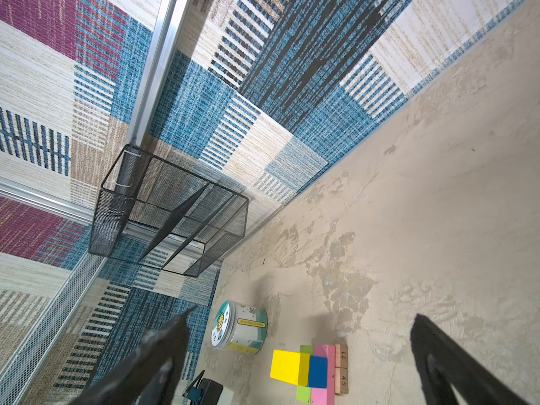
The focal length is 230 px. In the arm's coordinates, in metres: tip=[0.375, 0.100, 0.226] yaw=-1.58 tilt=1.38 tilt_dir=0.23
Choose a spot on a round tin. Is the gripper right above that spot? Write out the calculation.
Round tin: at (239, 327)
Going straight down, the gripper lands at: (497, 387)
Gap right in the image ≈ -0.360 m
Gap up in the image ≈ 0.126 m
Image right, in the arm's axes = (cos(yaw), sin(yaw)) = (cos(-1.58), sin(-1.58)) = (-0.009, -1.000)
Image up, in the arm's axes = (-sin(yaw), cos(yaw)) = (1.000, -0.009)
Move = gap right × image right + gap up × image up = -0.360 × (-0.009, -1.000) + 0.126 × (1.000, -0.009) = (0.129, 0.359) m
Target = tip + move = (0.375, 0.100) + (0.129, 0.359) = (0.504, 0.459) m
Length of the move = √(0.129² + 0.359²) = 0.381 m
Lined up (within 0.02 m)? 0.381 ≥ 0.02, so no
